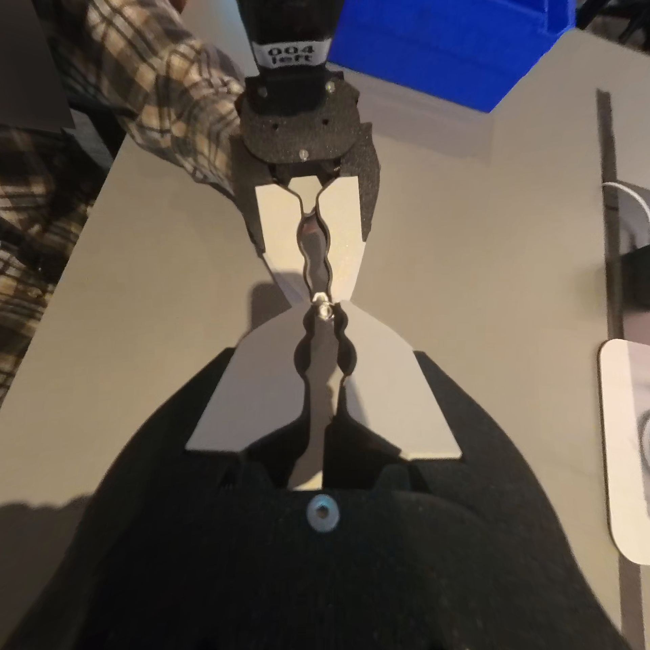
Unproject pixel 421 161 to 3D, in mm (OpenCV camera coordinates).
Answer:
(119, -202, 337)

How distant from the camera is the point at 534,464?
0.912ft

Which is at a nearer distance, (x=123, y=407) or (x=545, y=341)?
(x=123, y=407)

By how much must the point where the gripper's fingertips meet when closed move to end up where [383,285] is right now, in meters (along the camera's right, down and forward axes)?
(0.064, -0.033, 0.151)

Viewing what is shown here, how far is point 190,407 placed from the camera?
7.3 centimetres

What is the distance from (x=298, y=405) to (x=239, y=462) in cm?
2.0

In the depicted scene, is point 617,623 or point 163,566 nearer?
point 163,566

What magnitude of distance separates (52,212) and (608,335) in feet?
2.150

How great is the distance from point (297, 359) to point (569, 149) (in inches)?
20.43

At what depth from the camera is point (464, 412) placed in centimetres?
7.3

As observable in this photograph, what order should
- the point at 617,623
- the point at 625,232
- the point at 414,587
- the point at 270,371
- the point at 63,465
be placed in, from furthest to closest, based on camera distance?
the point at 625,232 → the point at 617,623 → the point at 63,465 → the point at 270,371 → the point at 414,587

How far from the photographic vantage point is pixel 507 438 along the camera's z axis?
0.219 feet

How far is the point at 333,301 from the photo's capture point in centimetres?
17.9

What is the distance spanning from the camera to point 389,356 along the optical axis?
93 millimetres

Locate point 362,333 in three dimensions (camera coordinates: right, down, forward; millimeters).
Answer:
(14, 3, 104)

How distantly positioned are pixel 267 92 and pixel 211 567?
0.699 ft

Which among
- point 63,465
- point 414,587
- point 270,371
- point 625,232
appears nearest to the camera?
point 414,587

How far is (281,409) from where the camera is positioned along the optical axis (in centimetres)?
7.3

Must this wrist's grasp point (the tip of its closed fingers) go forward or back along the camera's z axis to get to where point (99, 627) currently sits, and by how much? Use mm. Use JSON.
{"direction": "back", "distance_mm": 106}

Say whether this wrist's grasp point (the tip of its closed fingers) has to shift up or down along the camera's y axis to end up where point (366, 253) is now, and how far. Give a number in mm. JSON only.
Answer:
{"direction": "up", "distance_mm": 69}

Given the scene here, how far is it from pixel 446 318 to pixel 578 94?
1.405 feet

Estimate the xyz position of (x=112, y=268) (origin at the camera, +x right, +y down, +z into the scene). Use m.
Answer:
(-0.200, -0.053, 0.256)

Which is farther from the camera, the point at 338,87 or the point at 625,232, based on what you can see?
the point at 625,232

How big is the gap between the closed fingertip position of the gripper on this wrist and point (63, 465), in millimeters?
255

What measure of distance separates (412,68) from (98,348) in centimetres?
46.2

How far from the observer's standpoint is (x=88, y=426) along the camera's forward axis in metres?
0.227

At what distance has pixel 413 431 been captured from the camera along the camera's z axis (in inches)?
2.68
